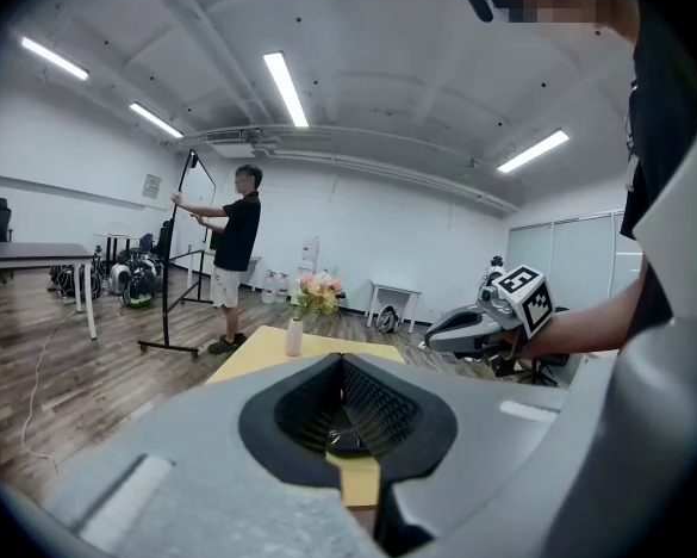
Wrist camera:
**distance pixel (x=344, y=291) and pixel (x=378, y=167)
Options: 33 feet | 8 feet | 16 feet**
8 feet

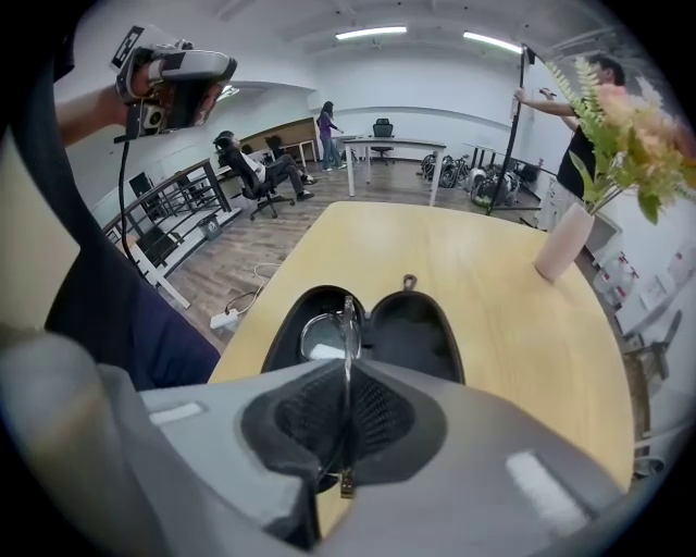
**distance pixel (x=311, y=272) and pixel (x=260, y=149)
Options: 23 feet | 38 feet | 14 feet**
23 feet

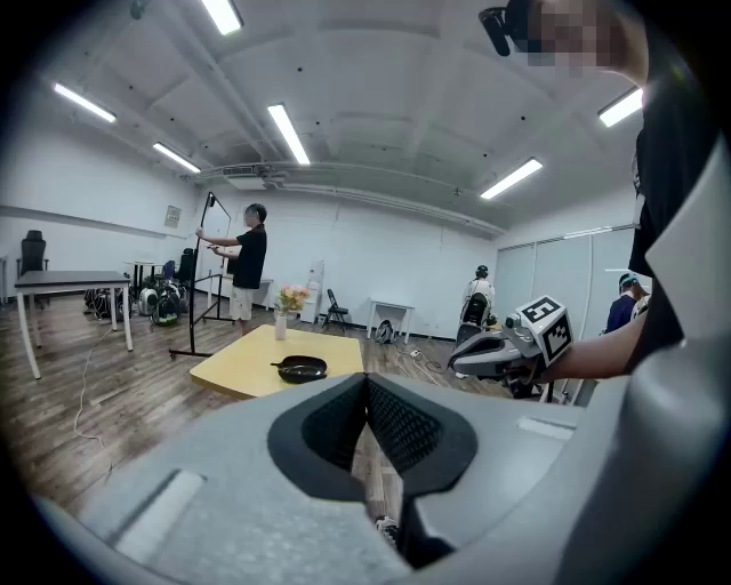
**distance pixel (x=513, y=271) and pixel (x=360, y=327)
Options: 3 feet | 12 feet | 6 feet | 2 feet**
12 feet

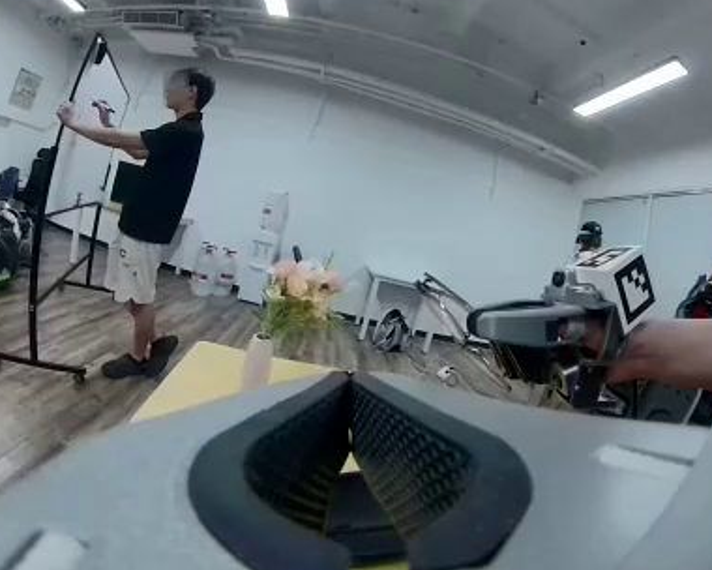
**distance pixel (x=332, y=246) and pixel (x=593, y=100)
Options: 17 feet | 7 feet | 11 feet**
11 feet

